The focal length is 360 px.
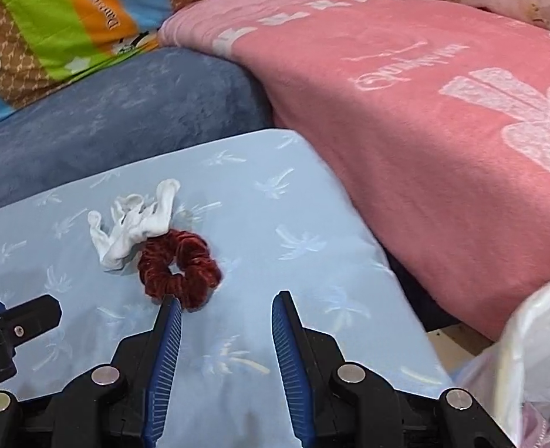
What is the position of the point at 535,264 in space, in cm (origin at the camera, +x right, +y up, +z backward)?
(28.0, -4.2, -31.4)

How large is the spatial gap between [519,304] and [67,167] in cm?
70.1

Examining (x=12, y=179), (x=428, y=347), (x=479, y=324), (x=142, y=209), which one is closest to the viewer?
(x=428, y=347)

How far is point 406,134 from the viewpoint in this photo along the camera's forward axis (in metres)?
0.412

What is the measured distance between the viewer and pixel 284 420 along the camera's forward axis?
221mm

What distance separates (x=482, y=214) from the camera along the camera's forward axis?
36.1 cm

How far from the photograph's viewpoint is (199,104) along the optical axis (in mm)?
666

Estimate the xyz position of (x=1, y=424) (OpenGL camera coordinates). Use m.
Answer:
(-0.055, -0.043, -0.051)

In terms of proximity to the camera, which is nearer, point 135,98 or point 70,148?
point 70,148

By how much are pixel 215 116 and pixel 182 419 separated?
22.98 inches

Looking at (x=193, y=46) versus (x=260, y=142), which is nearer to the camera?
(x=260, y=142)

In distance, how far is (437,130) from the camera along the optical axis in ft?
1.243

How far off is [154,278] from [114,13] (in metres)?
0.816

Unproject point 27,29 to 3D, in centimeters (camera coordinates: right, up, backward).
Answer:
(-57.5, 47.3, -62.8)

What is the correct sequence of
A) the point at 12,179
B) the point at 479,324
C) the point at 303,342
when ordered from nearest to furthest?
the point at 303,342 → the point at 479,324 → the point at 12,179

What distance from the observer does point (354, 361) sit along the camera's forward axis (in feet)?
0.813

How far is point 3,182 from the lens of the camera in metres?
0.505

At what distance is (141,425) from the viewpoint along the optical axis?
0.210ft

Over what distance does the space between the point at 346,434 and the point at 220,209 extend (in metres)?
0.325

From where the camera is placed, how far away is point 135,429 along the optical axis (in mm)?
63

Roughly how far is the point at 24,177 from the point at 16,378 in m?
0.404

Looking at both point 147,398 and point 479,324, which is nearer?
point 147,398

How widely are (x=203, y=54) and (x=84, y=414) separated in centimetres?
86.1
